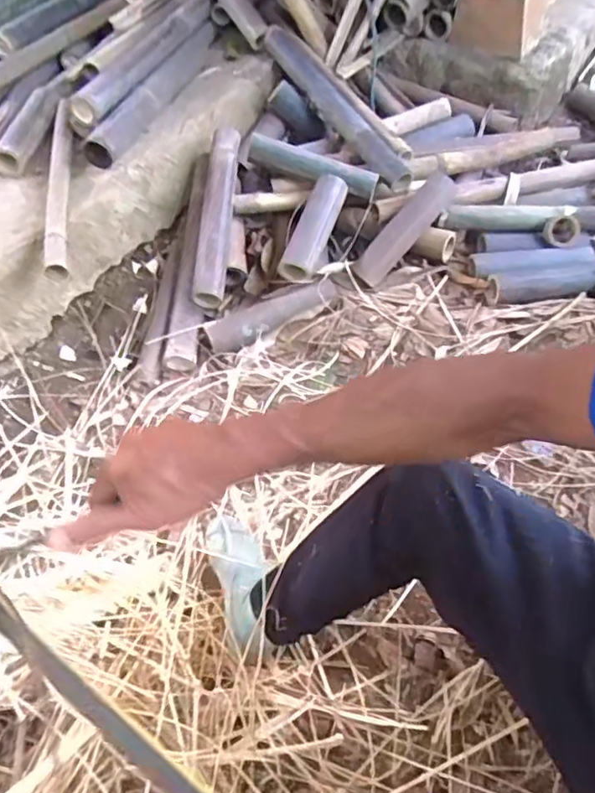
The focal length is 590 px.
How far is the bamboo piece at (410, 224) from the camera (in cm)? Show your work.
Opposite edges: (450, 178), (360, 279)
Physical size ≈ 33.6 cm
Apparent size = √((450 − 360)² + (279 − 178)²) = 135 px
Distance from the camera = focal length × physical size / apparent size = 590 × 33.6 / 135 = 146.8 cm
